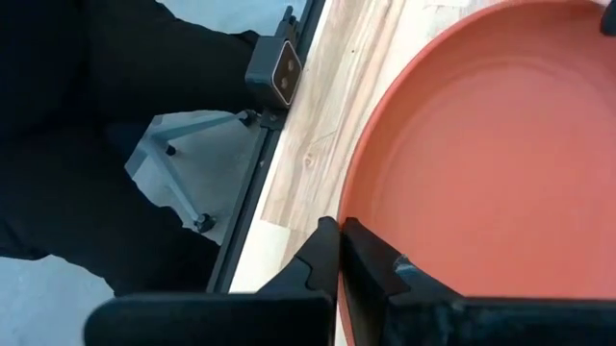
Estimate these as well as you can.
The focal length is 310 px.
Q: what depth is point (117,108) at
Answer in inches.
A: It's roughly 21.7 inches from the lens.
Q: Give the depth of point (445,79) relative to the camera. Answer in inches.
A: I'd say 5.1 inches.
Q: What's the difference between how far point (194,172) is and how far point (187,236) is from the camera, in inches?
A: 20.0 inches behind.
Q: Can you measure point (445,79) to point (294,109), in inches?
A: My estimate is 7.2 inches.
